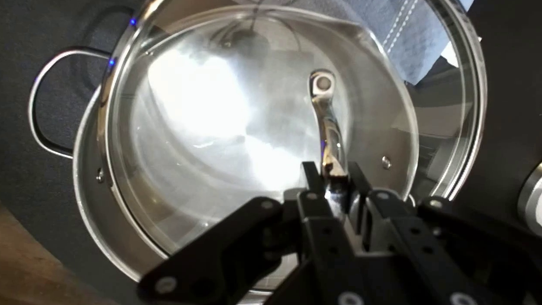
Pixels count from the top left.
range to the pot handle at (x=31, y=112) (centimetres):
29.3
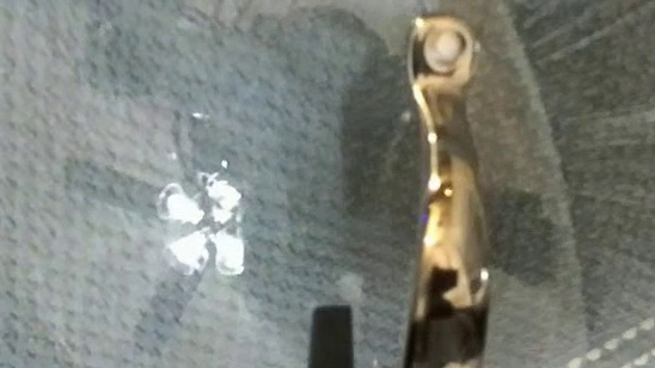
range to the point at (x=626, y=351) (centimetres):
23.8
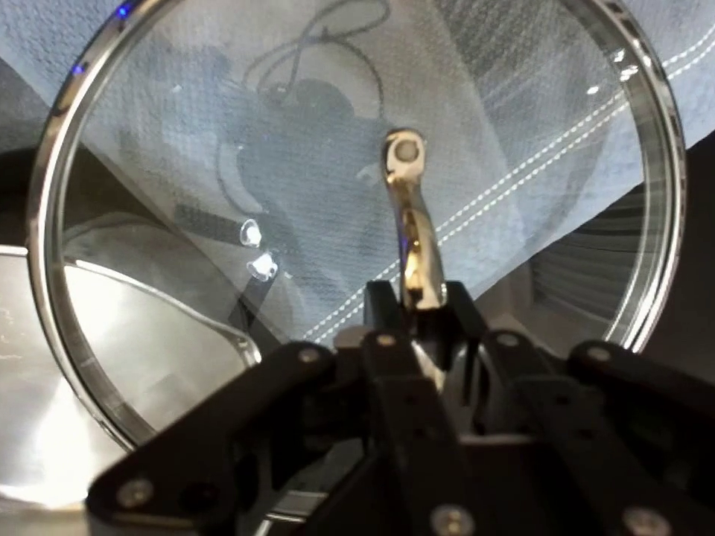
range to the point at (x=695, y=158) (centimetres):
40.3
